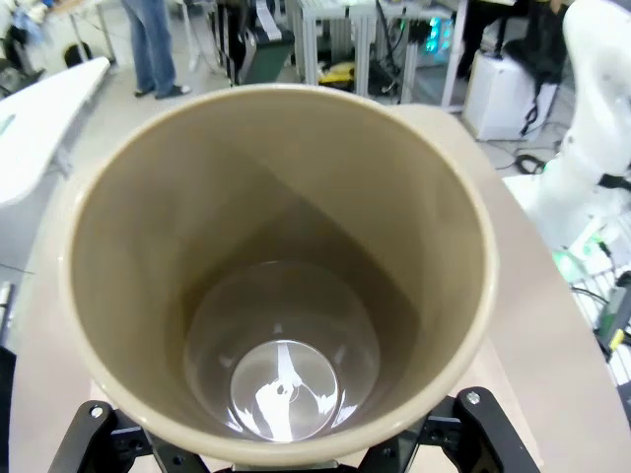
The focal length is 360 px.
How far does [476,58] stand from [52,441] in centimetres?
220.5

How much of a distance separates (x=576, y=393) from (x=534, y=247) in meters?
0.168

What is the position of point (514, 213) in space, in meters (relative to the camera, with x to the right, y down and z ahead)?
(0.244, -0.037, 0.375)

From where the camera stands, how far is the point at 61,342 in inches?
11.56

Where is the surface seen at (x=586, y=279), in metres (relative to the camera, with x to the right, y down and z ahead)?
(0.469, 0.059, 0.473)

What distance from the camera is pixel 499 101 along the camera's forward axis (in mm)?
1655

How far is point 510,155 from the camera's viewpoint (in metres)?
1.795

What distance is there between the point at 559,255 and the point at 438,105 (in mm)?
1903

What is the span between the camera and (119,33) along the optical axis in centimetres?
254.6

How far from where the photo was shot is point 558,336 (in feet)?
0.911

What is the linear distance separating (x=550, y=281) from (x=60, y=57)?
13.165ft

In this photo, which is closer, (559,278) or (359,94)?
(559,278)

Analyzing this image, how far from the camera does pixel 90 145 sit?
6.730 feet

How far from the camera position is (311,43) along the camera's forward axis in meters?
1.641

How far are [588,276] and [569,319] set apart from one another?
0.285m

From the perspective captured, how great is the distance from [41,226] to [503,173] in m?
2.513

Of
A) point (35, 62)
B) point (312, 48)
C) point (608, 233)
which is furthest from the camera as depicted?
point (35, 62)

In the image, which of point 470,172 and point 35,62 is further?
point 35,62

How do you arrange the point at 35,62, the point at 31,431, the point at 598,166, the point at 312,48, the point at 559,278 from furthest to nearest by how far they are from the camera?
the point at 35,62 > the point at 312,48 > the point at 598,166 > the point at 559,278 > the point at 31,431

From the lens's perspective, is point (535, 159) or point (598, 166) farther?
point (535, 159)

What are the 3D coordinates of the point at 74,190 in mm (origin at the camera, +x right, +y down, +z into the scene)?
(-336, -77, 435)

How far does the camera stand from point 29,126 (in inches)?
24.77

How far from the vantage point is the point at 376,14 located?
1.500 meters
